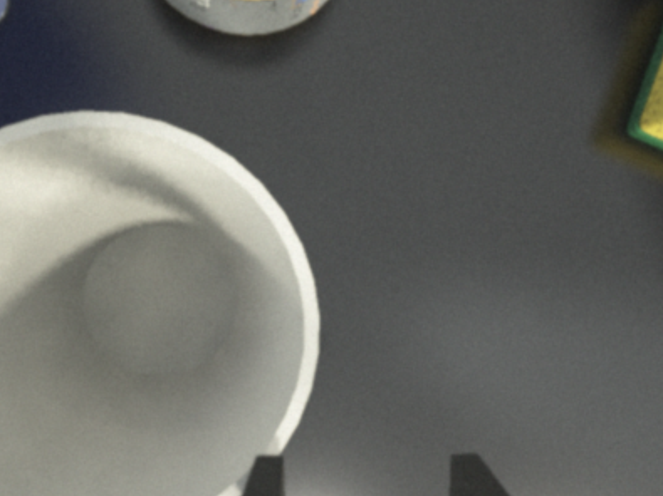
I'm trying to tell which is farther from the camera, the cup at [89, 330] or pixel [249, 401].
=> cup at [89, 330]
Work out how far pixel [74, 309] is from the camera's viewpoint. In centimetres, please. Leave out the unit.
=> 17.7
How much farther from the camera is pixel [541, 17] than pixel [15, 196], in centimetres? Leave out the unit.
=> 10.8
